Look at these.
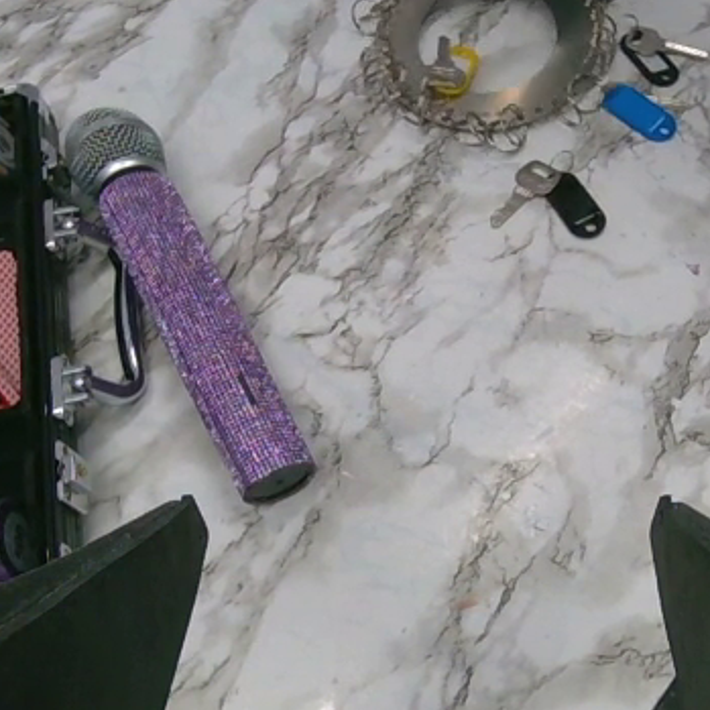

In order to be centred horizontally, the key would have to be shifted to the left.
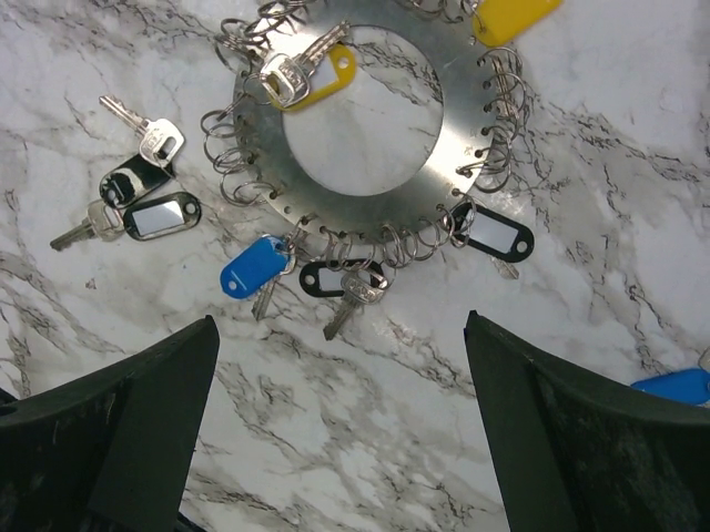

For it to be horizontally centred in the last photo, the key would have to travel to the right.
